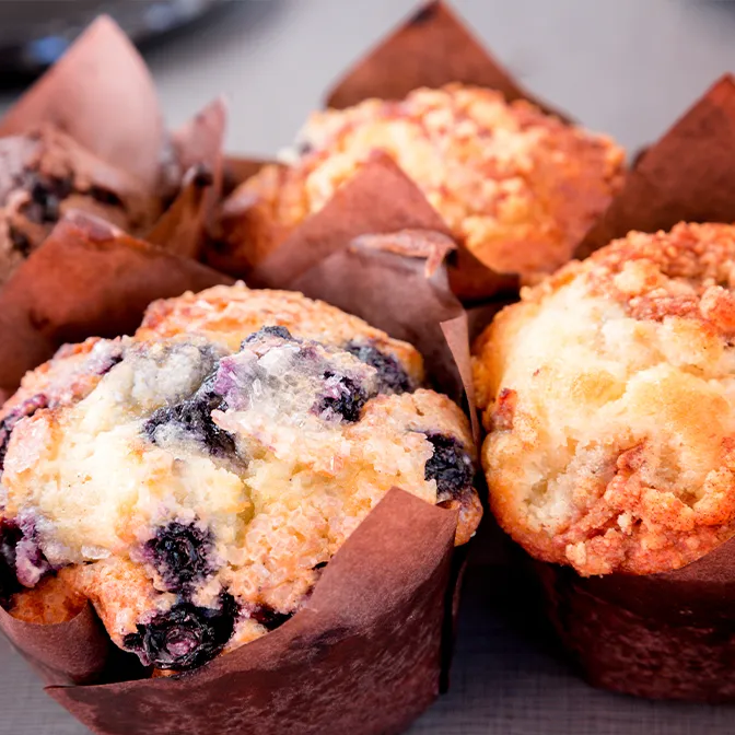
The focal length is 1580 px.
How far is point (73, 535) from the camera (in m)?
0.229
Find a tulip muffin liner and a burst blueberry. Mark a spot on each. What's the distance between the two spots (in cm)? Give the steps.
Tulip muffin liner: at (353, 599), depth ≈ 21.9 cm
Burst blueberry: at (184, 636), depth ≈ 22.0 cm
Gap across the image ≈ 2.4 cm
Depth gap = 22.0 - 21.9 = 0.1 cm
Straight-line distance = √(gap across the image² + depth gap²) = √(2.4² + 0.1²) = 2.4 cm
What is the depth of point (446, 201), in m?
0.281
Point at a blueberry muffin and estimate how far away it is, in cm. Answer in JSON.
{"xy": [206, 470], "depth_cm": 22.5}
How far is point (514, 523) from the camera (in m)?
0.234
